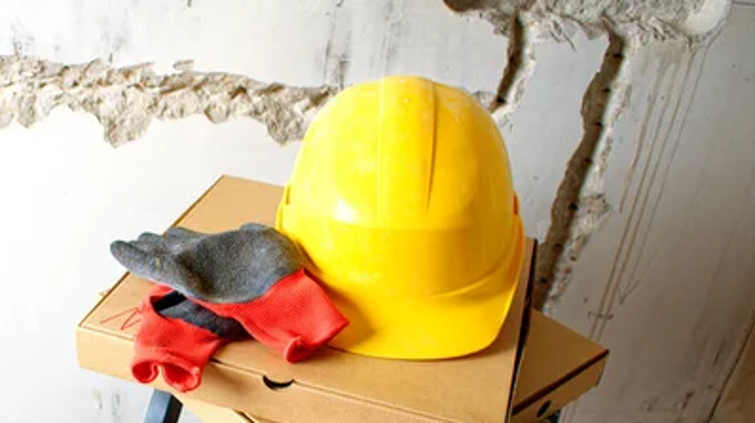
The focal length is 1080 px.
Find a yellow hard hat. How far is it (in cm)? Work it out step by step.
Pixel: (408, 219)
Edges: (374, 82), (442, 357)
Span in the image = sqrt((442 - 374)^2 + (357 - 82)^2) = 283 px
Real span ≈ 22.1 cm
Distance = focal length * real span / span in the image = 1080 * 22.1 / 283 = 84.3 cm
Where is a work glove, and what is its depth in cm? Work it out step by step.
Pixel: (241, 283)
Edges: (116, 241), (344, 327)
Span in the image = sqrt((344 - 116)^2 + (327 - 241)^2) = 244 px
Real span ≈ 19.3 cm
Distance = focal length * real span / span in the image = 1080 * 19.3 / 244 = 85.4 cm
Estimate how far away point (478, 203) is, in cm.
83.2
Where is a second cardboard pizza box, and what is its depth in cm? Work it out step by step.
Pixel: (334, 378)
Edges: (107, 294), (505, 420)
Span in the image = sqrt((505 - 107)^2 + (420 - 294)^2) = 417 px
Real span ≈ 32.3 cm
Distance = focal length * real span / span in the image = 1080 * 32.3 / 417 = 83.7 cm
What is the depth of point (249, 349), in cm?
85.9
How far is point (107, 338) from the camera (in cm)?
87.1
